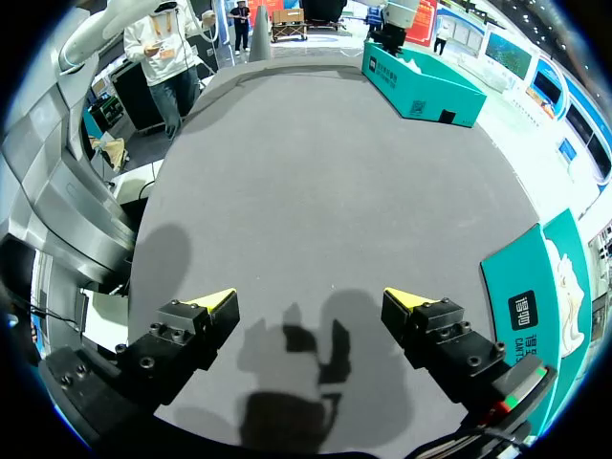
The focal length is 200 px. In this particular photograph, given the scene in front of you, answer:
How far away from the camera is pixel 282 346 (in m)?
0.21

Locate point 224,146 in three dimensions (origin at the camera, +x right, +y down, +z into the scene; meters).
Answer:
(-0.188, -0.159, 0.395)

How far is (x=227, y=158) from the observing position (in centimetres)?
37.6

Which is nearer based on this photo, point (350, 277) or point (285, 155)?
point (350, 277)

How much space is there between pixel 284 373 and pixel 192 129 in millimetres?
577

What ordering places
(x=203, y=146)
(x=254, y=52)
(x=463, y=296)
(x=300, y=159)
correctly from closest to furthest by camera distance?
1. (x=463, y=296)
2. (x=300, y=159)
3. (x=203, y=146)
4. (x=254, y=52)

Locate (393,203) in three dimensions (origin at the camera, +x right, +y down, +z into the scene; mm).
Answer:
(137, -27, 315)

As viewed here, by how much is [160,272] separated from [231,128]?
35.6 cm

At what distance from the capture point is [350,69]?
0.64 meters

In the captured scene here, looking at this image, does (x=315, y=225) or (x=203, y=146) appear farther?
(x=203, y=146)

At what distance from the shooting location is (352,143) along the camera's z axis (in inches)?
15.28

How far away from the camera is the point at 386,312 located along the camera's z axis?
108 millimetres

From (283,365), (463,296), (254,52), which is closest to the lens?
(283,365)

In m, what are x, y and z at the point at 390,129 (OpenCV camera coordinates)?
(0.189, -0.213, 0.419)

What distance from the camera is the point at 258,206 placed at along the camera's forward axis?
1.038ft

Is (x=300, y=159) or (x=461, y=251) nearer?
(x=461, y=251)

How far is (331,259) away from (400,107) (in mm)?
449

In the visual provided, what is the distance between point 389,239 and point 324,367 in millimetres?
200

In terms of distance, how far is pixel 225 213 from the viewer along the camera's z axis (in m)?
0.31

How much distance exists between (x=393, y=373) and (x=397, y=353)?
1.14 inches

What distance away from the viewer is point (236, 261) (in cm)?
27.0

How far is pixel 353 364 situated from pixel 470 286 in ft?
0.72

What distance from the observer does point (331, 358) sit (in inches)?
8.08
